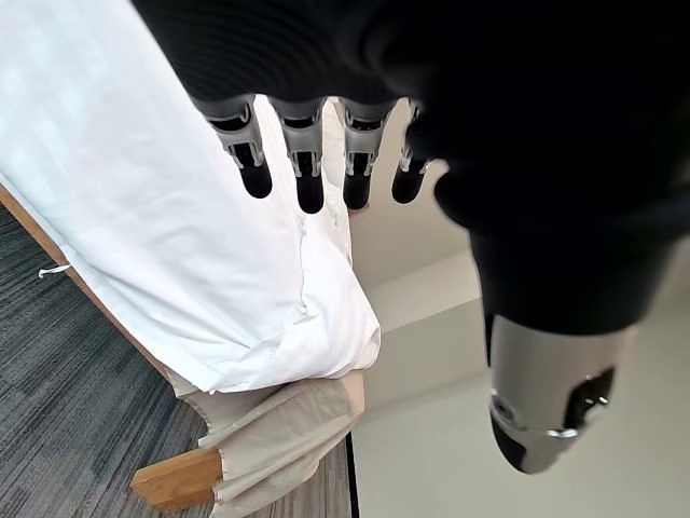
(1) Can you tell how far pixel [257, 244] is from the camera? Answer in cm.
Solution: around 56.0 cm
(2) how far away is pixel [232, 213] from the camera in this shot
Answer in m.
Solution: around 0.538 m
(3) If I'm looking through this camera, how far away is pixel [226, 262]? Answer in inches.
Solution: around 21.2 in
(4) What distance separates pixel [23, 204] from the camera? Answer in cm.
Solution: around 46.5 cm
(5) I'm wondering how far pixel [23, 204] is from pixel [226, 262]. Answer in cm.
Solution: around 27.7 cm
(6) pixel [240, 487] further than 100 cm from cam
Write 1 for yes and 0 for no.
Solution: 0
